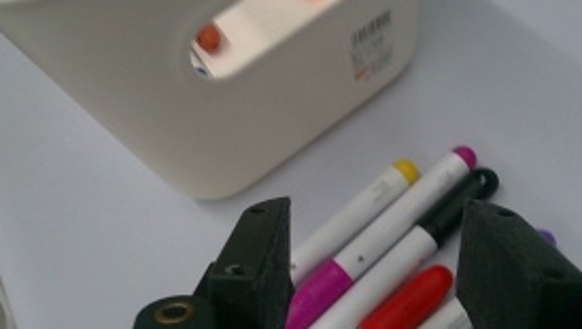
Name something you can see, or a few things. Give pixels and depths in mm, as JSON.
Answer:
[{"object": "red marker", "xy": [406, 313], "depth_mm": 194}]

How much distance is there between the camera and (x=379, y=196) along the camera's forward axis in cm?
22.5

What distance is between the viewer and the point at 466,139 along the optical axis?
0.802 feet

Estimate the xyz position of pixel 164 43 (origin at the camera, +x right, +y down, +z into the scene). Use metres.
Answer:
(-0.042, -0.040, 0.162)

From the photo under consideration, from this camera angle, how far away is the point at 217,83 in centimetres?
18.9

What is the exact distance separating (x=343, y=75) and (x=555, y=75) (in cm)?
12.4

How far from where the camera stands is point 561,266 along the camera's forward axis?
0.07 m

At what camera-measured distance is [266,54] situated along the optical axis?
19.3 centimetres

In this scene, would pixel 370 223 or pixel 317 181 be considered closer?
pixel 370 223

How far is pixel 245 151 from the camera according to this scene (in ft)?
0.75

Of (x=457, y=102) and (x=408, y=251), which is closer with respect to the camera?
(x=408, y=251)

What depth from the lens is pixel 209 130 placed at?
20.6cm

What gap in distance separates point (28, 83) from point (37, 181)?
9.0 cm

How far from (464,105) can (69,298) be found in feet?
0.79

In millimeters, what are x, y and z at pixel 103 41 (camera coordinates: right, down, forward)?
(-58, -38, 152)

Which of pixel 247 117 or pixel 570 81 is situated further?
pixel 570 81

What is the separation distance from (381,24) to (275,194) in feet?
0.34

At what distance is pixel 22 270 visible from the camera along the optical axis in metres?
0.27
